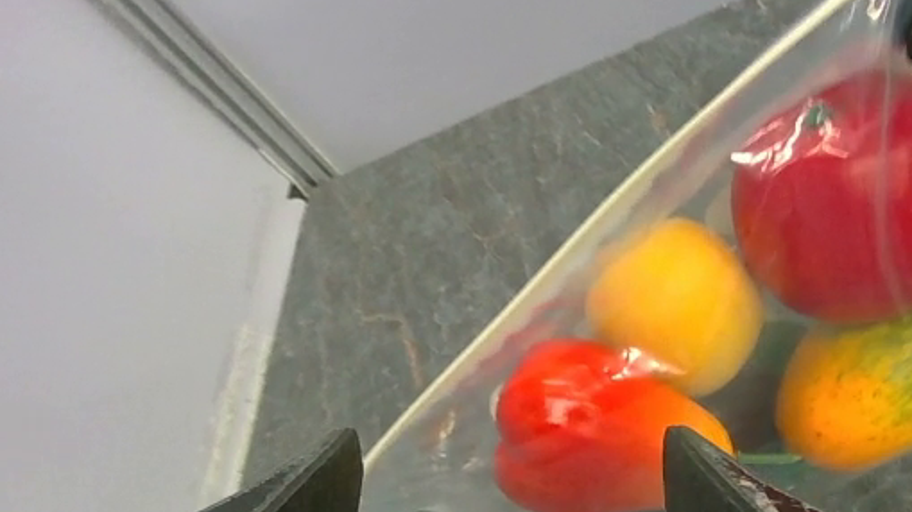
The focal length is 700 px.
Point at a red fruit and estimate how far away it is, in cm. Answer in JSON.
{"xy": [864, 190], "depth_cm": 20.7}
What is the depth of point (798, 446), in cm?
26.3
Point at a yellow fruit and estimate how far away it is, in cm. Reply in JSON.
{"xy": [674, 298], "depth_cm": 23.6}
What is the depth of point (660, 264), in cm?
23.7
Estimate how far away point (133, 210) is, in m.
0.57
